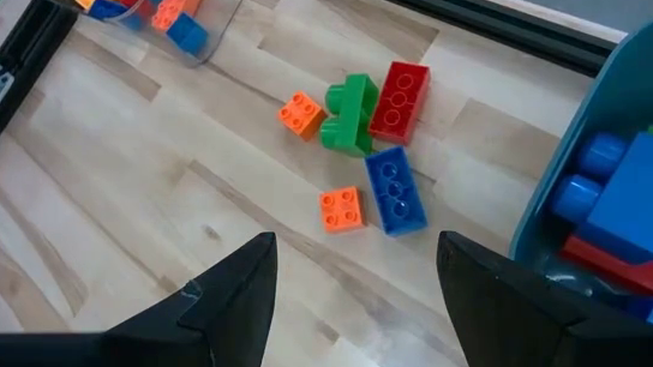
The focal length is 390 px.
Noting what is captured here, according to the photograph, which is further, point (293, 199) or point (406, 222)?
point (293, 199)

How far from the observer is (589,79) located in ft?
0.953

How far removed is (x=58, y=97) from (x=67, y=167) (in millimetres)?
104

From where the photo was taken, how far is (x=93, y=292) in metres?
0.405

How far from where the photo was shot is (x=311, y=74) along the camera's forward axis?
0.377 m

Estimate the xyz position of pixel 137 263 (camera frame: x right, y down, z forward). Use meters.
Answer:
(-0.191, 0.081, 0.395)

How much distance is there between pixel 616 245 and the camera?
8.34 inches

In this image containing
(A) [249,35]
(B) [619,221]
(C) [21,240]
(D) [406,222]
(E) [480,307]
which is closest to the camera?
(E) [480,307]

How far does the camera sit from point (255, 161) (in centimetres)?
37.6

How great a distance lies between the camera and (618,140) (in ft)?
0.730

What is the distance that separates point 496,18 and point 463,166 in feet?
0.404

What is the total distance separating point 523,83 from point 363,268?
0.195 metres

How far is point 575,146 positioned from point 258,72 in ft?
0.952

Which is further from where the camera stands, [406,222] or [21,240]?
[21,240]

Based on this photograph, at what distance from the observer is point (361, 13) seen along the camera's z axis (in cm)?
37.3

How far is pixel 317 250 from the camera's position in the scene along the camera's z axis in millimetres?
333

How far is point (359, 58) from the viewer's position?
363 mm

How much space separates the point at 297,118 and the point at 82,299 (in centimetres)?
29.8

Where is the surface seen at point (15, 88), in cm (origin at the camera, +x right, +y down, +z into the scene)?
(-40.5, -12.4, 50.6)

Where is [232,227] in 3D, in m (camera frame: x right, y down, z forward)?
(-0.088, 0.041, 0.367)

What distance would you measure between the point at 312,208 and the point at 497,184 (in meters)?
0.152

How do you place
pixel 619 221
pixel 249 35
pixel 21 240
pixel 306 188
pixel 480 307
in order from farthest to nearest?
pixel 21 240 → pixel 249 35 → pixel 306 188 → pixel 619 221 → pixel 480 307

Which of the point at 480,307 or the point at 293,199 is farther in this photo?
the point at 293,199
